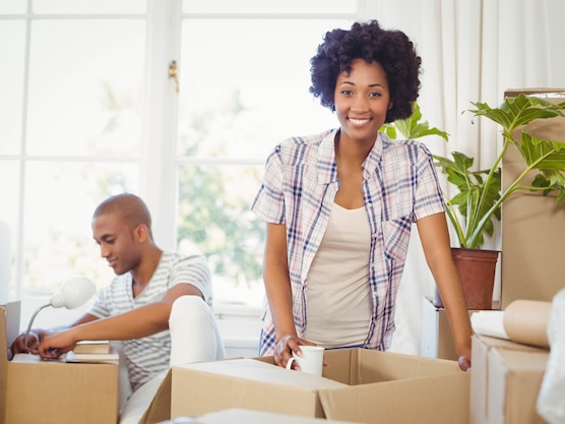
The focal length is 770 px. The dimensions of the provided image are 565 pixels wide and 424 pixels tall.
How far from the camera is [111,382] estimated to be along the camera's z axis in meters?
1.58

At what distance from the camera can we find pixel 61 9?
302 centimetres

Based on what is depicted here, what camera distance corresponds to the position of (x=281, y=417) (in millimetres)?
733

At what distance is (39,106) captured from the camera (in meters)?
3.04

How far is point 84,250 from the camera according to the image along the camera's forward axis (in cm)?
300

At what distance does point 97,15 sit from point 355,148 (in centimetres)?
169

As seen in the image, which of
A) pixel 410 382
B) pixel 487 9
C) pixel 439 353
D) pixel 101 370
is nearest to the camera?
pixel 410 382

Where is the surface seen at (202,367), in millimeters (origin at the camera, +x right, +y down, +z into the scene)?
(-106, 207, 1026)

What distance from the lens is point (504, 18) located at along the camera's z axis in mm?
2597

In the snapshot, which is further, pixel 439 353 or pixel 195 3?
pixel 195 3

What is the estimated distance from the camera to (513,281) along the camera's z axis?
207cm

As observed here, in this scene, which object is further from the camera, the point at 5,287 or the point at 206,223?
the point at 206,223

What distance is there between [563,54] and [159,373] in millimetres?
1724

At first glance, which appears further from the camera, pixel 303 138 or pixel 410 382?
pixel 303 138

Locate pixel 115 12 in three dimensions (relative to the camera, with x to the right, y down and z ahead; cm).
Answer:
(-65, -77, 299)

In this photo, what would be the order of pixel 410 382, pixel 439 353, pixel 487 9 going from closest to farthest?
pixel 410 382 < pixel 439 353 < pixel 487 9

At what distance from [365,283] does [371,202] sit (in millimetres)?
180

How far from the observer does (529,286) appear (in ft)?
6.74

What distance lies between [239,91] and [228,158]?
27 cm

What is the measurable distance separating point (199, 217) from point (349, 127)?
1398 mm

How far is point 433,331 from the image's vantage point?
2.19 m

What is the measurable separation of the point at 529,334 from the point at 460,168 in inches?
63.8

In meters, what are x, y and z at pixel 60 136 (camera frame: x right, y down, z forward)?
(-0.87, -0.29, 3.02)
